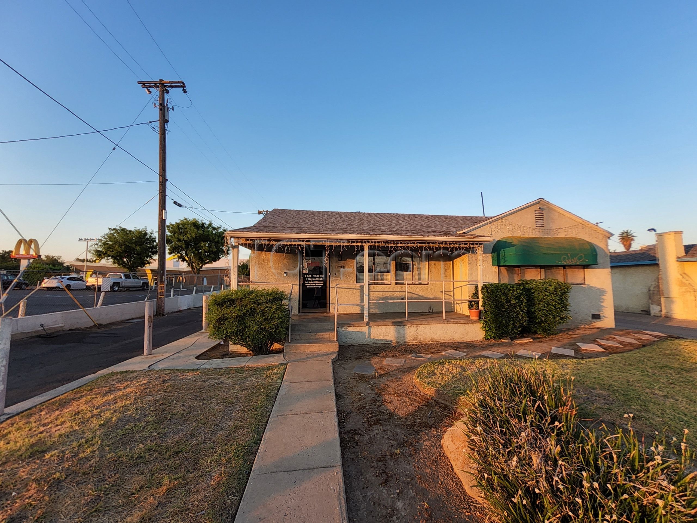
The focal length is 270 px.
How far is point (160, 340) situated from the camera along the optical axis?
9023 millimetres

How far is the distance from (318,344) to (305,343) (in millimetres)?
338

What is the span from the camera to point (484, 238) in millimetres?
8469

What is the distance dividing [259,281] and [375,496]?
7.63 metres

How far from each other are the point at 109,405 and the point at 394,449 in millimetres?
4123

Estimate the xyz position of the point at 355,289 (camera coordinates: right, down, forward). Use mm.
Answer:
(244, 1017, 9852)

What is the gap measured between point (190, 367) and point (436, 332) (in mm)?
6414

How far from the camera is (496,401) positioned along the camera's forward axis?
8.37ft

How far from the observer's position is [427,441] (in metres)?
3.21

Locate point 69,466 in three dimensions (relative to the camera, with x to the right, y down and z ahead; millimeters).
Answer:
(-2769, 2028, 2664)

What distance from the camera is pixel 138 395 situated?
4.31 metres

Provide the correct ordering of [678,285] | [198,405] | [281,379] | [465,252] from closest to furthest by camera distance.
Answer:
[198,405]
[281,379]
[465,252]
[678,285]

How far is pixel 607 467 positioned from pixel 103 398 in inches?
239

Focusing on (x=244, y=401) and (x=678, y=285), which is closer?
(x=244, y=401)

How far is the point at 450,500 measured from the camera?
2.37 meters

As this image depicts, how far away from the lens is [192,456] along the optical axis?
284 centimetres

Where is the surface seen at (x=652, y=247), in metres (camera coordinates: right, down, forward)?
(18.60, -0.83, 16.45)

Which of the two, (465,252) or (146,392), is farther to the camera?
(465,252)

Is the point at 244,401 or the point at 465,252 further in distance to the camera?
the point at 465,252

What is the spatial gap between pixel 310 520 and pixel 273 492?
447 mm

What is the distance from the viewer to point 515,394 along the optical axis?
2.66 m

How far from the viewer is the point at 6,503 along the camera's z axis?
223cm

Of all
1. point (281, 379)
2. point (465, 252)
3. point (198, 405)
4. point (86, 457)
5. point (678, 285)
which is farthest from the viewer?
point (678, 285)
